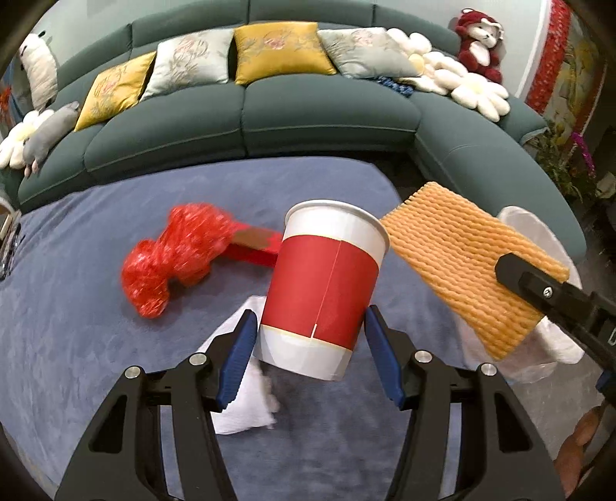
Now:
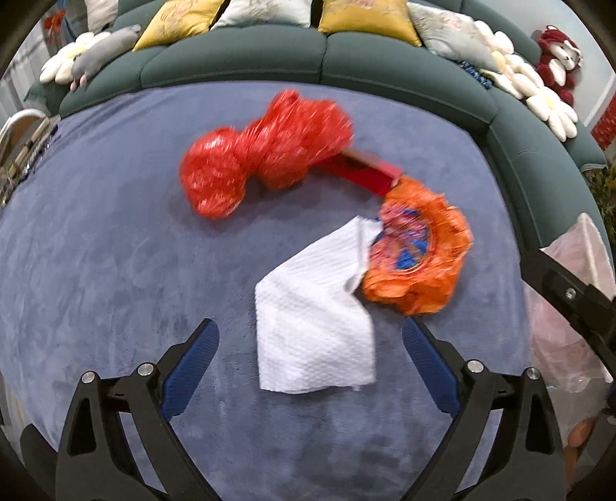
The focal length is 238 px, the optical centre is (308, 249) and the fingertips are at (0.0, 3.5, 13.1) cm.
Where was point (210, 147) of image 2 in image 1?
[136, 263]
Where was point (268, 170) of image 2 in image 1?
[179, 275]
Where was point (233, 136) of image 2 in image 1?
[150, 250]
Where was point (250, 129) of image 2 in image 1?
[159, 244]
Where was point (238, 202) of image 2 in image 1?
[166, 301]
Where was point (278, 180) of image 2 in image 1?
[189, 280]
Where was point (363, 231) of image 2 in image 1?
[257, 307]
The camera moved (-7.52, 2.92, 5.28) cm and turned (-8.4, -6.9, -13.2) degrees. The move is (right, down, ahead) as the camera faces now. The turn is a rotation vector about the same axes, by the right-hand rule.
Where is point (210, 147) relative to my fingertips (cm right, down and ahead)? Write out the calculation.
Same point in image 1: (136, 263)
Lens distortion: too large to triangulate
Estimated depth: about 17.0 cm
Right of the camera: about -8.1 cm
Down from the camera: about -8.4 cm
Offset = (right, down, depth) - fingertips = (-8.1, -8.4, 17.0) - (0.0, 3.5, 13.1) = (-8.1, -11.9, 3.9) cm
If I closed now, would that point be between the fingertips? no
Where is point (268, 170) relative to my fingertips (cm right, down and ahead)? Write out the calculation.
Same point in image 1: (179, 275)
Lens distortion: too large to triangulate
Estimated depth: about 18.5 cm
Right of the camera: about -3.3 cm
Down from the camera: about -6.4 cm
Offset = (right, down, depth) - fingertips = (-3.3, -6.4, 18.5) - (0.0, 3.5, 13.1) = (-3.3, -9.9, 5.4) cm
If I closed now, would that point be between the fingertips? no
